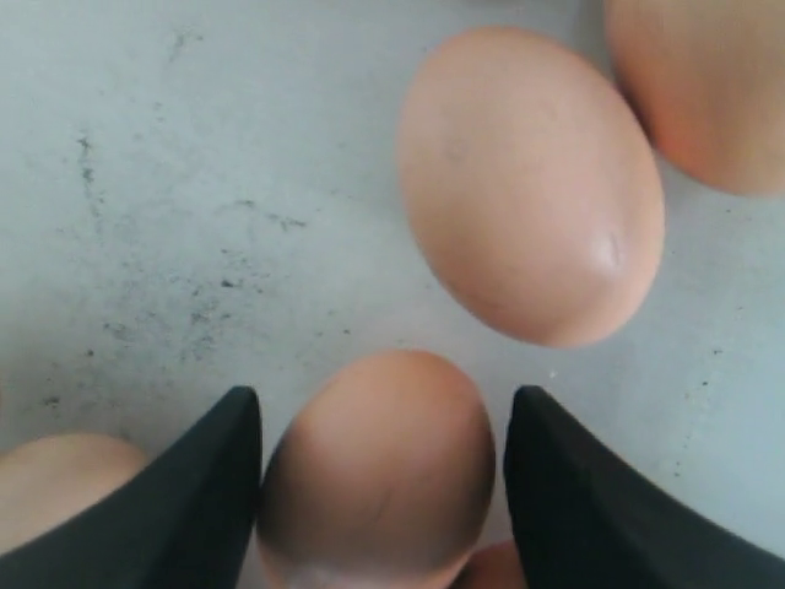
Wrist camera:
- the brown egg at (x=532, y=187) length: 6 cm
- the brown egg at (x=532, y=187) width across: 4 cm
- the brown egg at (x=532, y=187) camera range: 9 cm
